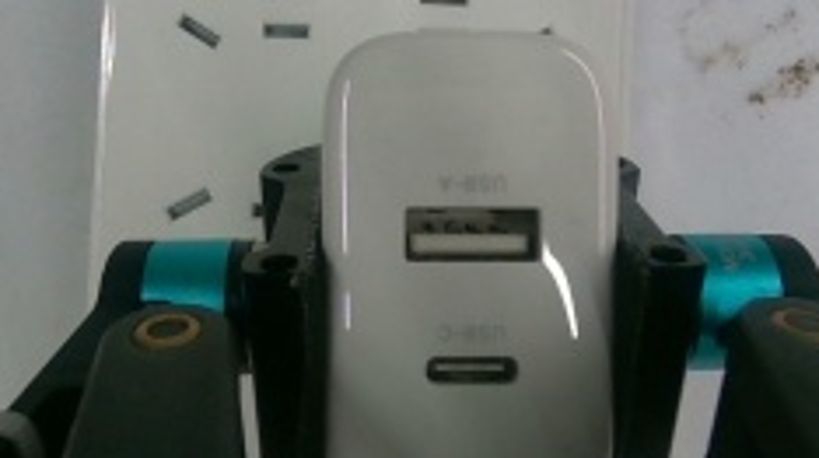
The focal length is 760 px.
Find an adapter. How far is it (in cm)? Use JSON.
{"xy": [470, 190], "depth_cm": 8.8}
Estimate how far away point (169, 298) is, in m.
0.09
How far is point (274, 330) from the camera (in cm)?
8.2
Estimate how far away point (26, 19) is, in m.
0.15
